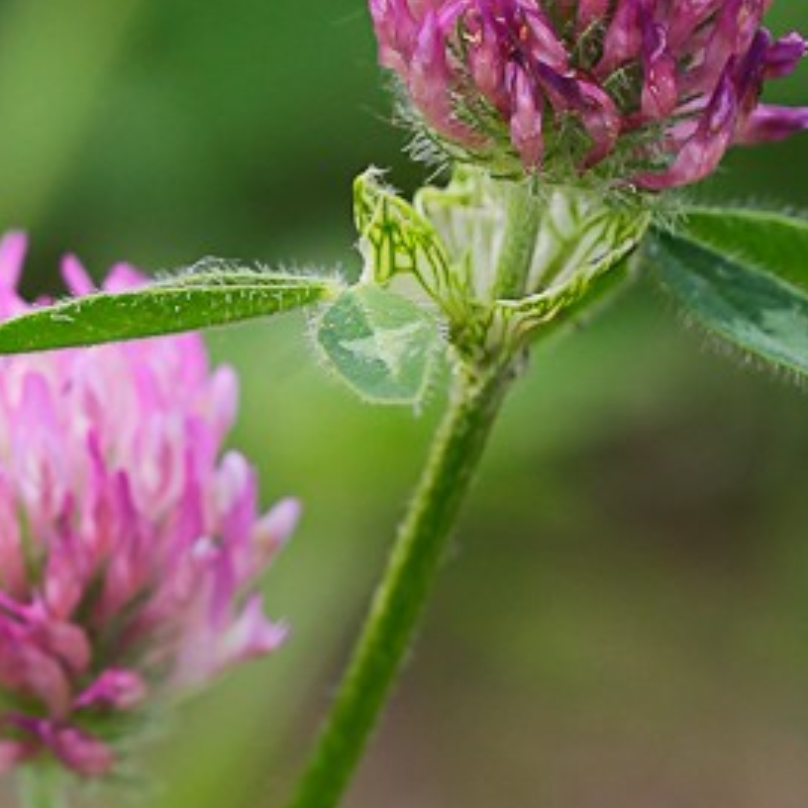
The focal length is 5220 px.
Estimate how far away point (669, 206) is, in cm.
23.3
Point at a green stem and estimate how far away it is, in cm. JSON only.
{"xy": [352, 699], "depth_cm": 23.4}
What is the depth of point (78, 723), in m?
0.255
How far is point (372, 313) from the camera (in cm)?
23.0
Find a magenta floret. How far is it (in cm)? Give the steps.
Position in the image: (37, 533)
Opposite edges: (19, 236), (37, 758)
Apparent size = sqrt((37 - 19)^2 + (758 - 236)^2) = 522 px
Actual size ≈ 2.5 cm
Depth = focal length * actual size / apparent size = 5220 * 2.5 / 522 = 25.0 cm
